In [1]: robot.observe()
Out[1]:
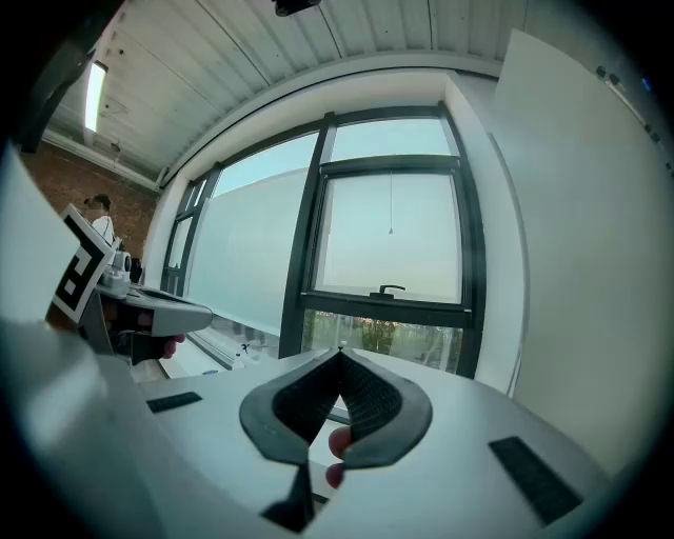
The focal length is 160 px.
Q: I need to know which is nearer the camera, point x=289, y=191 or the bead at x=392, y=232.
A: the bead at x=392, y=232
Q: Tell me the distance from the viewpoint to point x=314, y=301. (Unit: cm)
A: around 81.5 cm
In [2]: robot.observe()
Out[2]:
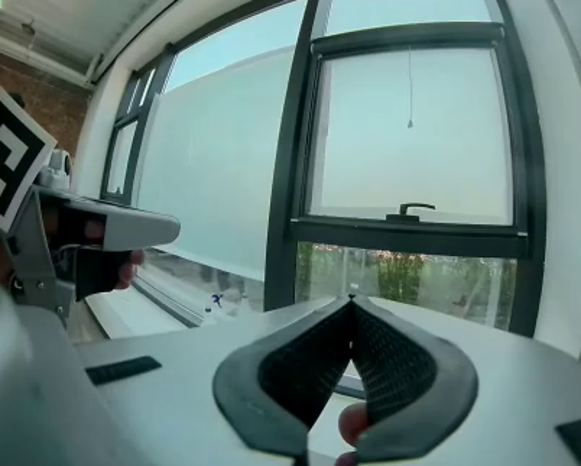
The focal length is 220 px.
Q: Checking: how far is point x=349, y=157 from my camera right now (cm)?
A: around 80.3 cm
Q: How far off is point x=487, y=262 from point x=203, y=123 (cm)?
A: around 166.6 cm
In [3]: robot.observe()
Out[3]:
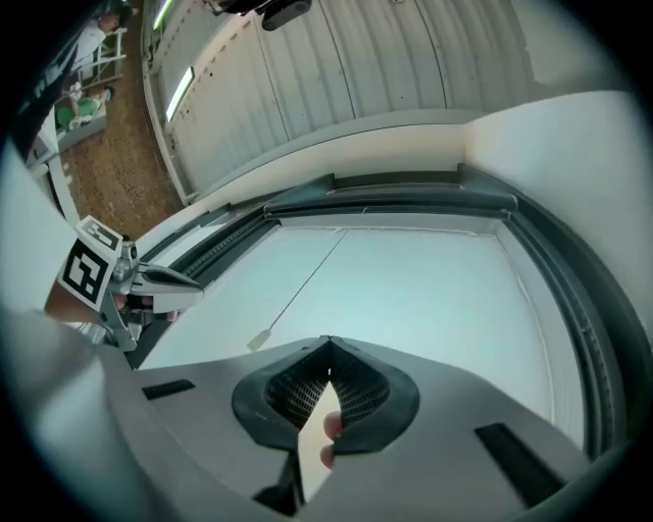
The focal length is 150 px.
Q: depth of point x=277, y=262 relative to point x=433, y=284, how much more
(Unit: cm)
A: around 17.9 cm
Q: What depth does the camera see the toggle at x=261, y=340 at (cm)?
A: around 23.1 cm
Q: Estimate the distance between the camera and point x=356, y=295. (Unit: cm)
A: around 26.8 cm
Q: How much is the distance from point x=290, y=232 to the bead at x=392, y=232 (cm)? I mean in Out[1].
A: around 63.9 cm
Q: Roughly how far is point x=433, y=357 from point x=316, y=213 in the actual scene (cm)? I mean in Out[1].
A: around 101.1 cm
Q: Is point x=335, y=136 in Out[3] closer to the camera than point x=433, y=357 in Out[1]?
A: no
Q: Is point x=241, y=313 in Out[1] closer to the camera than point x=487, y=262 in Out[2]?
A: no
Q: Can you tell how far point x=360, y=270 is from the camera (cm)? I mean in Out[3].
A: around 31.9 cm
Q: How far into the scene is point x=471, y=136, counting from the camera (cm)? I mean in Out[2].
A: around 54.3 cm
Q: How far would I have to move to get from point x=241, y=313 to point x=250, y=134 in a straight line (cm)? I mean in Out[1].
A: around 179.4 cm
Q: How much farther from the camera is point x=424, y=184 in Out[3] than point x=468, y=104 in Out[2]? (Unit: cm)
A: 29.0 cm
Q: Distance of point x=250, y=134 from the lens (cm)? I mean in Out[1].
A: around 124.3 cm
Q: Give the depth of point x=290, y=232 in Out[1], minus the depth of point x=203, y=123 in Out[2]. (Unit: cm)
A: -30.2 cm
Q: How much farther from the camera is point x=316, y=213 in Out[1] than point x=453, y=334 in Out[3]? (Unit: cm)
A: 72.7 cm
